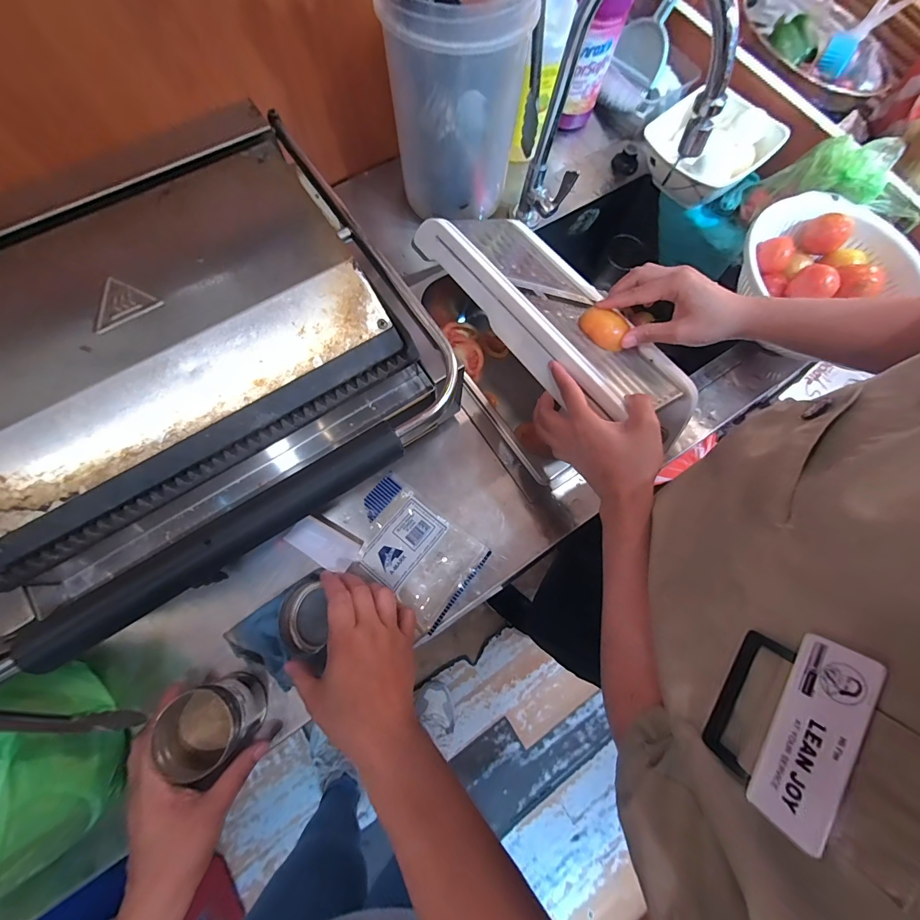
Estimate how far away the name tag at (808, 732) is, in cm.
15.5
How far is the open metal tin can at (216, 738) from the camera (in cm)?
35.4
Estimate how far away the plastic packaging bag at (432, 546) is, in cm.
43.1
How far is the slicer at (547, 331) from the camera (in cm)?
43.7
